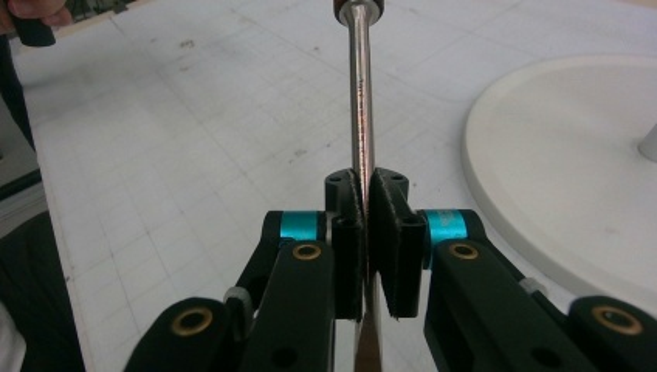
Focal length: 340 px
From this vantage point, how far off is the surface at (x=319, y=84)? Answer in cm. 29.3 cm.
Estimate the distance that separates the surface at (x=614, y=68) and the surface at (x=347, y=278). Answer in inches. 11.0 in.
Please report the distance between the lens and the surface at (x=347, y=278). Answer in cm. 7.7 cm.
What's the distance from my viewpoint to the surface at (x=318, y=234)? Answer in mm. 78 mm.
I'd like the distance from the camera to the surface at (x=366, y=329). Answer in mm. 81 mm.
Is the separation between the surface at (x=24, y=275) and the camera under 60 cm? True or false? True.
